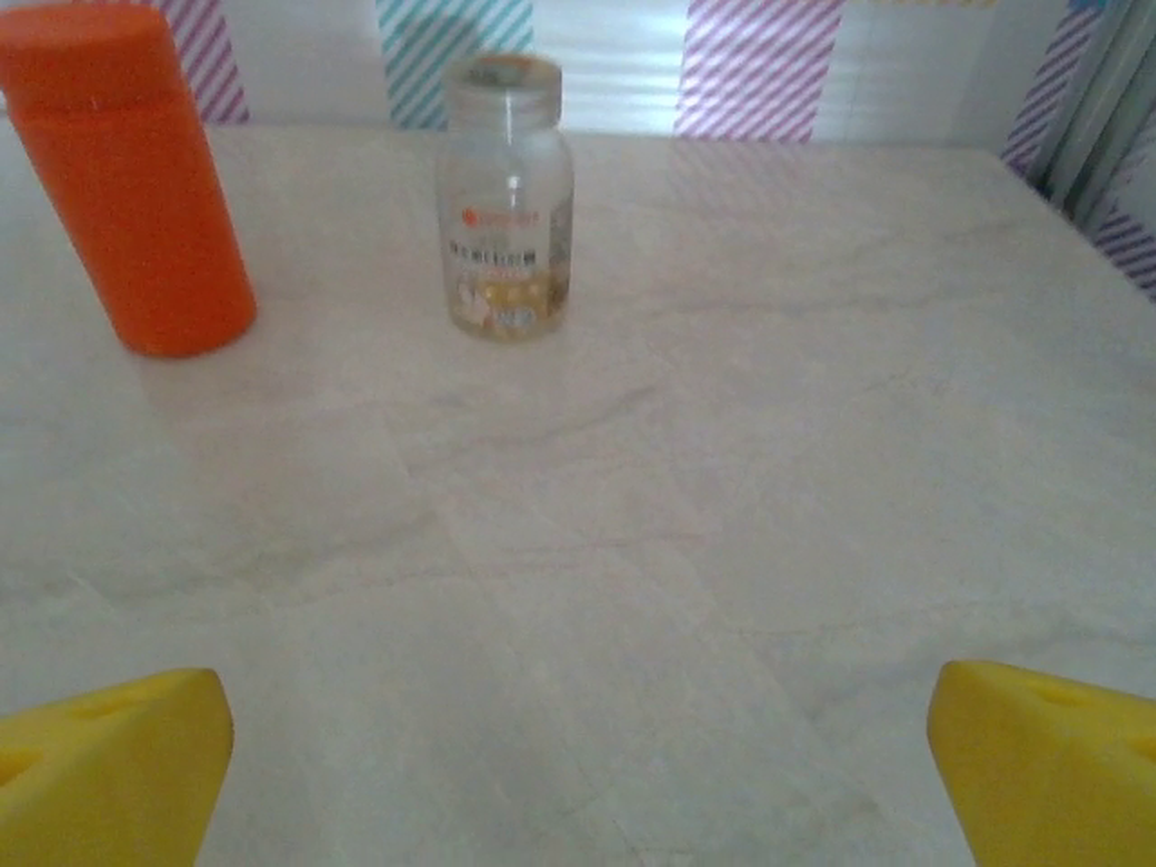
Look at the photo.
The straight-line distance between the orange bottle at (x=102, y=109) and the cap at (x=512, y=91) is 5 inches.
